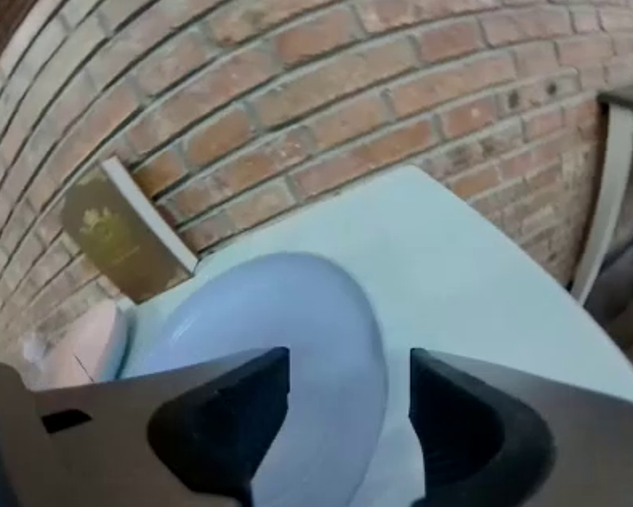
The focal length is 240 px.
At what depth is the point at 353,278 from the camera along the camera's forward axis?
0.771 feet

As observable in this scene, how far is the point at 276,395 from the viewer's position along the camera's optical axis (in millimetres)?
91

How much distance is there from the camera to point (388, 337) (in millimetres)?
175

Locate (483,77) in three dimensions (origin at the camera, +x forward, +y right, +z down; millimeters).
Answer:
(265, 253, -268)

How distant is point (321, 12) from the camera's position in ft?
0.717

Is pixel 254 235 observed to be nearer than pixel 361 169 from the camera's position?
No

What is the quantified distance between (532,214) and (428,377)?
58.2cm

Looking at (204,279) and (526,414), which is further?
(204,279)

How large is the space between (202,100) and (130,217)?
0.619 ft

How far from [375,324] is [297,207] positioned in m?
0.244

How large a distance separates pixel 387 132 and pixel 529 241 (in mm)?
480

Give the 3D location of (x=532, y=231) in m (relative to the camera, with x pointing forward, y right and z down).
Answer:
(0.455, 0.520, -0.041)

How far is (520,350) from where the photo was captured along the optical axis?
0.396 ft

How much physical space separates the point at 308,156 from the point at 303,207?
82 mm

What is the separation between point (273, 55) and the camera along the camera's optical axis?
25.0 centimetres

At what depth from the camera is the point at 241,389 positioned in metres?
0.068

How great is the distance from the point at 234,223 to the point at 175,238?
3.86 inches

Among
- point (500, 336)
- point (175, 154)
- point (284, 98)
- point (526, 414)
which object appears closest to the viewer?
point (526, 414)

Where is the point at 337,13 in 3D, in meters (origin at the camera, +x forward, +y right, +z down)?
(0.220, 0.018, -0.297)

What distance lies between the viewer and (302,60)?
0.255m

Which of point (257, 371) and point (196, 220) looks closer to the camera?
point (257, 371)

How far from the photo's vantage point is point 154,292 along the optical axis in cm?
38.3

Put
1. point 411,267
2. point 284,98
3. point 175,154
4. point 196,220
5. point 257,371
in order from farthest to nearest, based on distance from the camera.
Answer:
point 196,220, point 175,154, point 284,98, point 411,267, point 257,371
